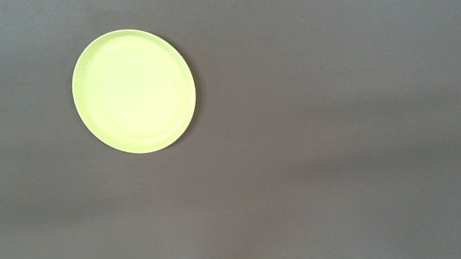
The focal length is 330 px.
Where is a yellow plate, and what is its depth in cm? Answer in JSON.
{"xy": [133, 90], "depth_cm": 50.4}
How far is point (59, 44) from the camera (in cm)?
48.0
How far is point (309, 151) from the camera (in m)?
0.553
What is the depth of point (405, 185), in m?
0.580
